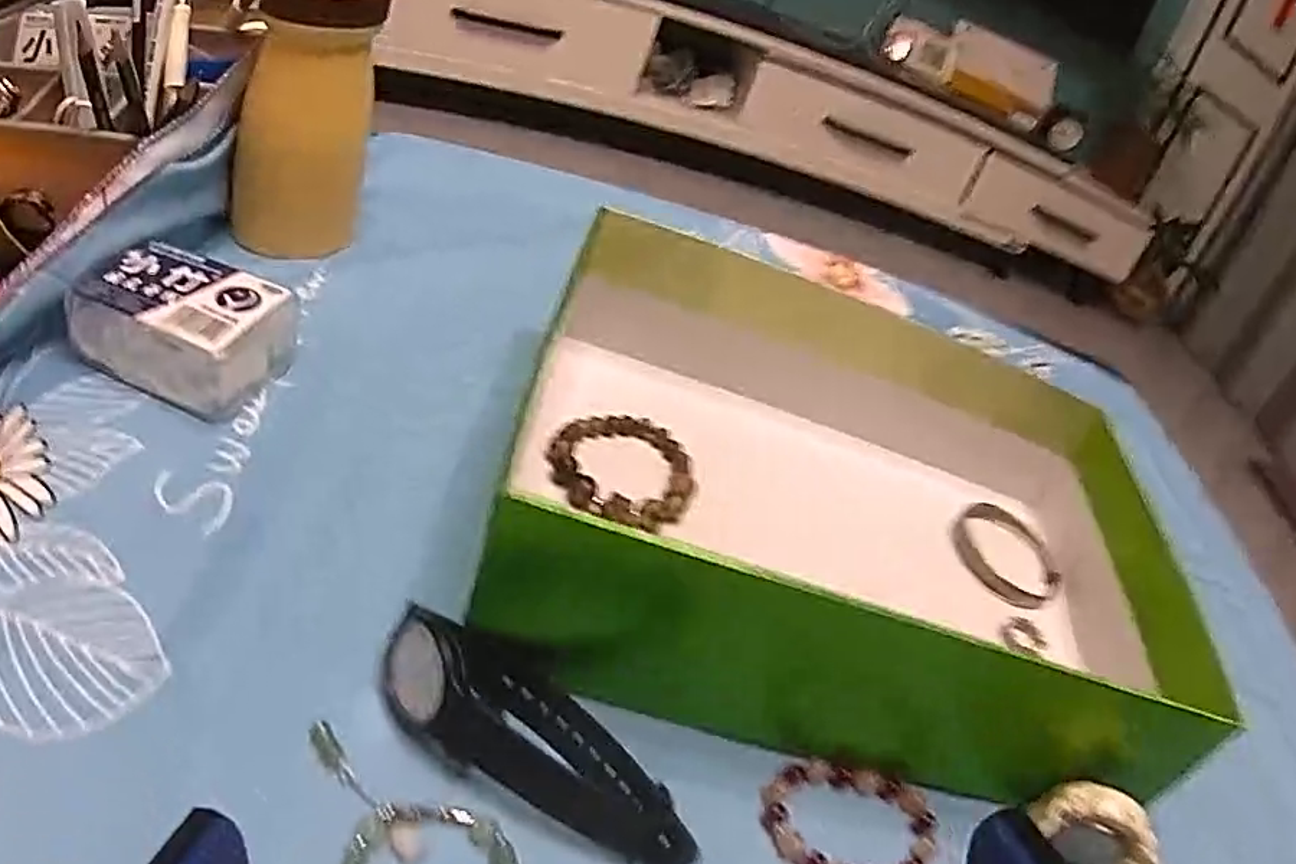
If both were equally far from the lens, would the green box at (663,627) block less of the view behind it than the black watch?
no
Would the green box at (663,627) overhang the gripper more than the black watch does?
yes
